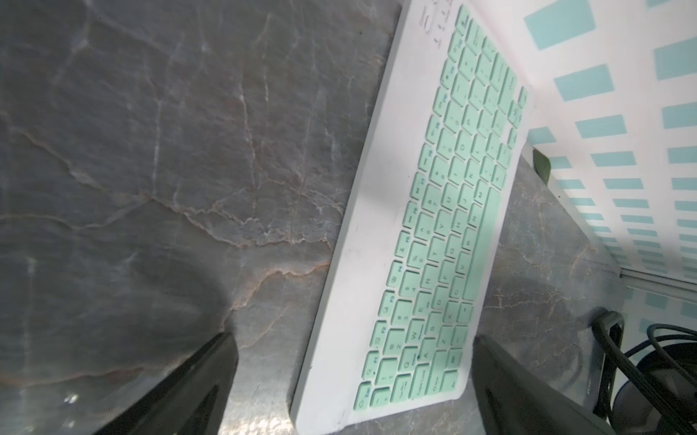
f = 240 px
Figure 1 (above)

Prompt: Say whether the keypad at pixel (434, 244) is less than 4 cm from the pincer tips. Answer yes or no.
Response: No

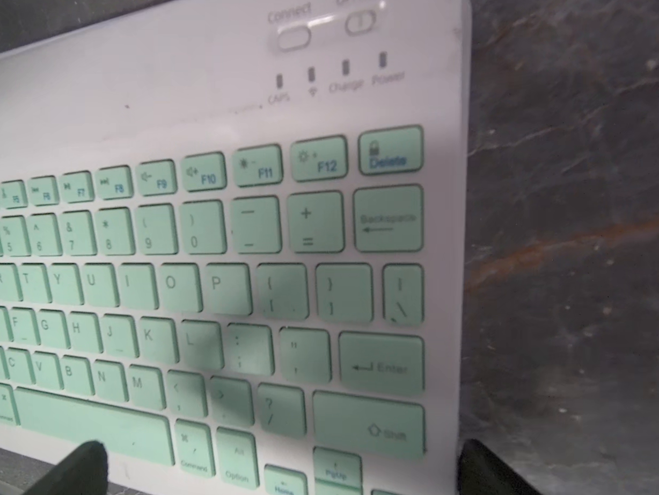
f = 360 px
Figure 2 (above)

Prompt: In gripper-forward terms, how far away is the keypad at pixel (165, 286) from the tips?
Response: Approximately 4.1 cm

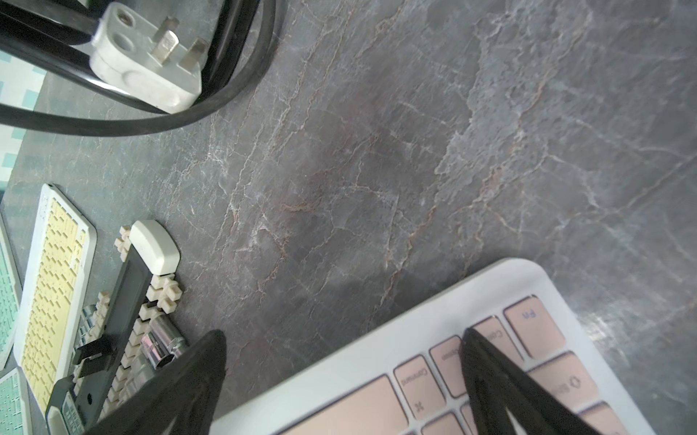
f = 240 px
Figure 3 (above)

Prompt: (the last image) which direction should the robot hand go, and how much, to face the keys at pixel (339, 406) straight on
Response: Left 0.2 cm and down 2.6 cm

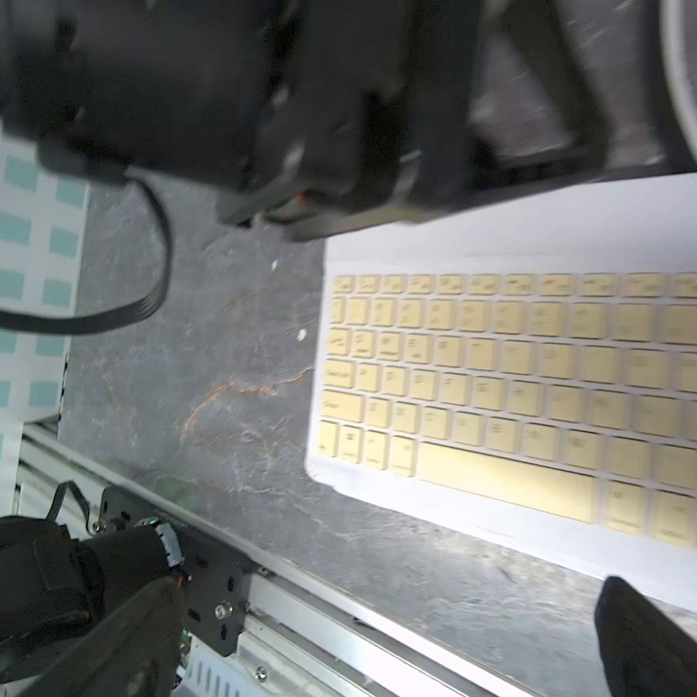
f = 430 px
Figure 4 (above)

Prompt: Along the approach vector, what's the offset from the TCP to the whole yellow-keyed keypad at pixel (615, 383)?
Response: Approximately 10.1 cm

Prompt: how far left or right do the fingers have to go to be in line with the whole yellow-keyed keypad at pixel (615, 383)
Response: Right 9.6 cm

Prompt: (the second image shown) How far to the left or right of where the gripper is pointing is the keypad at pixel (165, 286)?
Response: Left 3.9 cm

